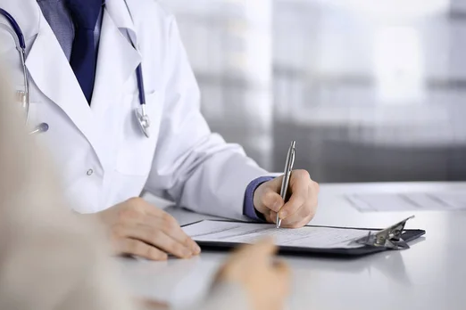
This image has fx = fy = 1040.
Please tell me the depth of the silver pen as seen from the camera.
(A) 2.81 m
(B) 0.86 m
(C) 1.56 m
(C)
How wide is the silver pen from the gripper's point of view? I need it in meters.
0.01 m.
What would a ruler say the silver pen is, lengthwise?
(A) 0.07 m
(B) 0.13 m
(B)
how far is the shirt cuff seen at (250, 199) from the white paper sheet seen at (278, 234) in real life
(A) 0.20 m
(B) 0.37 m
(A)
